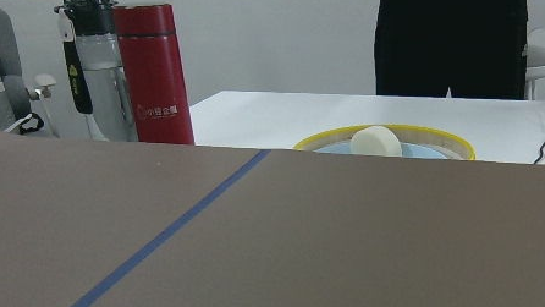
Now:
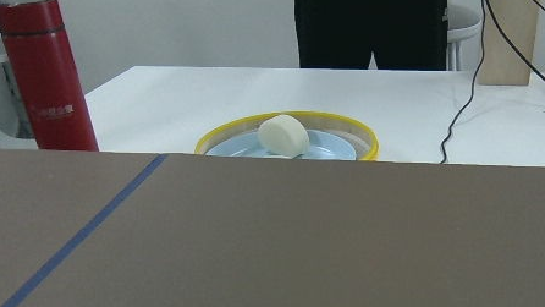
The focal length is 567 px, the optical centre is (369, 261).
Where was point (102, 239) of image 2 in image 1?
[211, 217]
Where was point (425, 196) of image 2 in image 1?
[542, 192]
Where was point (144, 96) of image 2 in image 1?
[233, 114]
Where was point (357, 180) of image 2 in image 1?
[466, 177]
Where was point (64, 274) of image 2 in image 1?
[176, 245]
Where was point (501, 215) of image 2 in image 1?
out of view
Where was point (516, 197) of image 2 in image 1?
out of view
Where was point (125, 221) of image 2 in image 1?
[233, 204]
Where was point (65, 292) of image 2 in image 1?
[179, 261]
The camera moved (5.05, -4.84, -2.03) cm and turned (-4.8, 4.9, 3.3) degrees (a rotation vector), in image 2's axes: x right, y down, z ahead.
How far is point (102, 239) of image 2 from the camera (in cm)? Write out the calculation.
Same point in image 1: (211, 217)
Lens distortion: small
Corrected for the turn = (211, 217) rotated by (4.8, -4.9, -3.3) degrees = (152, 178)
Shift in y = 178 - 239 = -61 px
Pixels from centre = 178 - 261 = -83 px
Depth = (focal length × move down - pixels from centre × move ahead) / shift = (567 × (-4.84) - (-83) × (-2.03)) / (-61) = (-2744.28 - 168.49) / (-61) = -2912.77 / (-61) = 47.8 cm
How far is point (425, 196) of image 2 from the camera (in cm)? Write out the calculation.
Same point in image 1: (542, 192)
Lens distortion: small
Corrected for the turn = (542, 192) rotated by (4.8, -4.9, -3.3) degrees = (487, 137)
Shift in x = 487 - 425 = 62 px
Pixels from centre = 487 - 369 = 118 px
Depth = (focal length × move right - pixels from centre × move ahead) / shift = (567 × 5.05 - 118 × (-2.03)) / 62 = (2863.35 - (-239.54)) / 62 = 3102.89 / 62 = 50.0 cm
